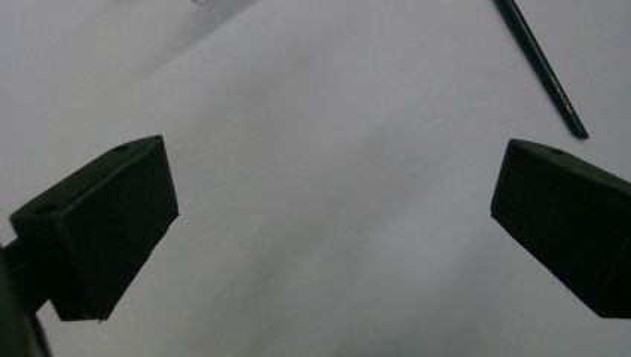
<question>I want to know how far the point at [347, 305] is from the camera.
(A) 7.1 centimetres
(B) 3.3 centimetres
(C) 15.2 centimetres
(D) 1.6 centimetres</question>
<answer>(C) 15.2 centimetres</answer>
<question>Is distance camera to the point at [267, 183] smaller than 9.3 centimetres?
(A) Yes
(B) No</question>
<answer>(B) No</answer>
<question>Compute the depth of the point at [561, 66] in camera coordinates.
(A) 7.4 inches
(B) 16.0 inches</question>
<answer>(A) 7.4 inches</answer>
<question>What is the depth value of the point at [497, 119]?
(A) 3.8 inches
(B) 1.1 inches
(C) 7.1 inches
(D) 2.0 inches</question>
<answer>(C) 7.1 inches</answer>
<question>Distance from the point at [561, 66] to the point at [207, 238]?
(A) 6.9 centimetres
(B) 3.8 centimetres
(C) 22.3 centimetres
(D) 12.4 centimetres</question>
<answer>(C) 22.3 centimetres</answer>
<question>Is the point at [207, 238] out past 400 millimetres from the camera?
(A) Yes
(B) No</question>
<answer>(B) No</answer>
